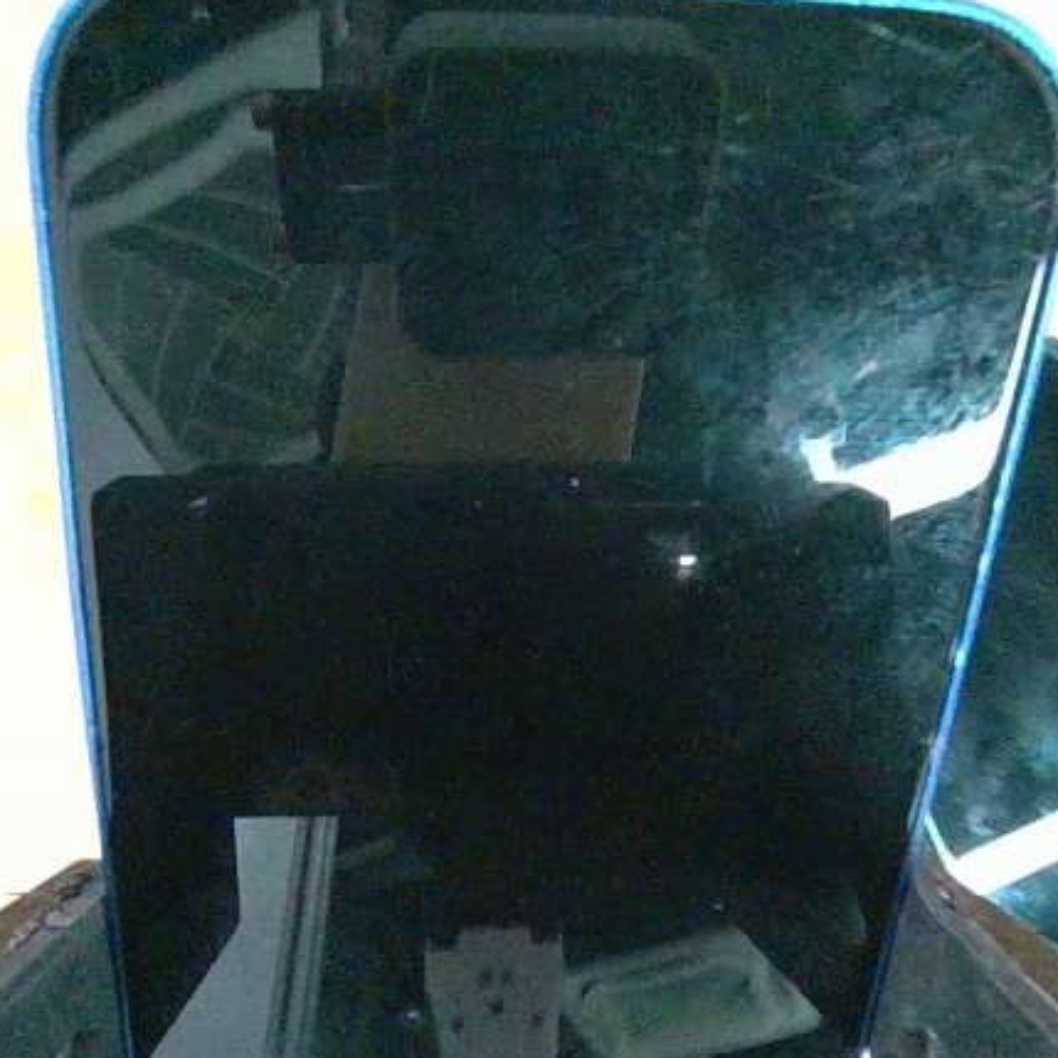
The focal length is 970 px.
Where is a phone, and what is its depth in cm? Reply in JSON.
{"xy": [533, 351], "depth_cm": 7.3}
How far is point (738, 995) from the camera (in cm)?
8.9
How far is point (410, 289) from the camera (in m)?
0.071
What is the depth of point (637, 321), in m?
0.072
